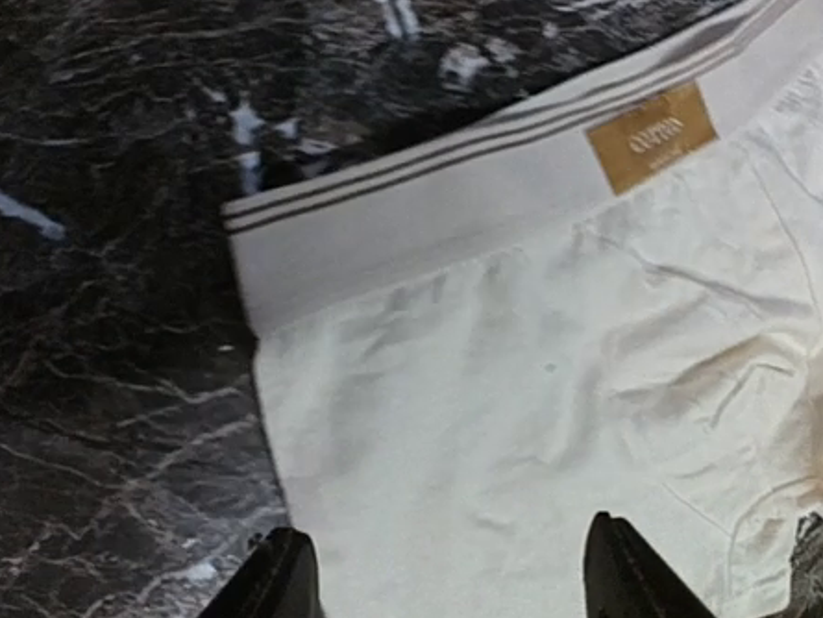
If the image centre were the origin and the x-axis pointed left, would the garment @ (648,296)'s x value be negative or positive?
Negative.
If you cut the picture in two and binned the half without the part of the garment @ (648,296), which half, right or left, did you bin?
Left.
